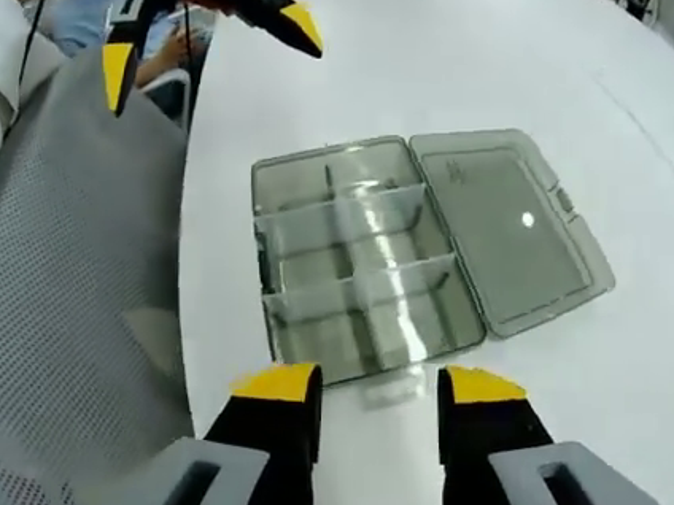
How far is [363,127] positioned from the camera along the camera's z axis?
311mm

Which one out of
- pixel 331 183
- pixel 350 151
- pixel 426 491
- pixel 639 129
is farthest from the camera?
pixel 639 129

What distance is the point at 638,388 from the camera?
0.553 ft

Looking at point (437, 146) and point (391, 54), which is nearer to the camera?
point (437, 146)

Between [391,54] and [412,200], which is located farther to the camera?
[391,54]

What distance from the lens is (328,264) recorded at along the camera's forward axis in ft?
0.807

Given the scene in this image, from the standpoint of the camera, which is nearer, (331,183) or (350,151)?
(350,151)

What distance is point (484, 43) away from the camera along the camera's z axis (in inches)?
15.25

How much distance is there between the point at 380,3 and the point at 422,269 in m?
0.518

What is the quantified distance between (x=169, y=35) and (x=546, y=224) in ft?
3.245

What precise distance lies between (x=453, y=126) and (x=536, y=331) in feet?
0.698

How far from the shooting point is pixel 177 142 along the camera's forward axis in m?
0.320

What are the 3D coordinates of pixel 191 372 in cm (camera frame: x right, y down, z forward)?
(-10.6, 8.7, 21.6)

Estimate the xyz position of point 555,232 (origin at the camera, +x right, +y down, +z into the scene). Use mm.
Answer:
(164, -12, 216)

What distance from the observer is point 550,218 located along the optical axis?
0.221 metres

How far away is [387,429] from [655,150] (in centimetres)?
46.3

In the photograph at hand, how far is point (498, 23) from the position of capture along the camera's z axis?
0.427 m

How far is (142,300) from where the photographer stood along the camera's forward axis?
0.790 feet

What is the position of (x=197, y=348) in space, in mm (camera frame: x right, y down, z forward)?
(-102, 71, 224)

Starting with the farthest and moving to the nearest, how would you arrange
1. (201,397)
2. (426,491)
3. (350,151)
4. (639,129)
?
(639,129) > (350,151) > (201,397) > (426,491)

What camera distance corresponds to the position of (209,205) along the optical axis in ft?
0.923

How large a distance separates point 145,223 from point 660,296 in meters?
0.474

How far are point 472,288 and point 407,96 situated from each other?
0.243 meters
